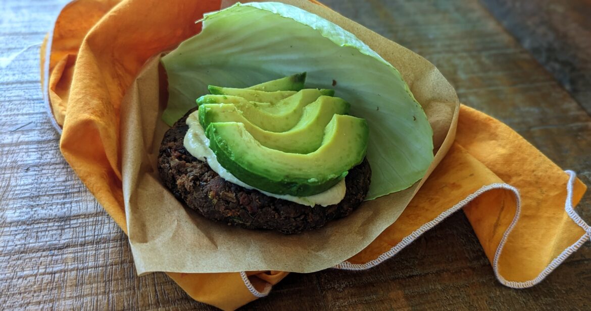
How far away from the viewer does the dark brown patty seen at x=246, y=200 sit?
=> 30.1 cm
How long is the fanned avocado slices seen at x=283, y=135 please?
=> 7.7 cm
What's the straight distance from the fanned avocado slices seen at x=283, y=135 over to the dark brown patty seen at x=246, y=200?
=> 3.4 cm
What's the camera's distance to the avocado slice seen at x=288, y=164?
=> 28.9 cm
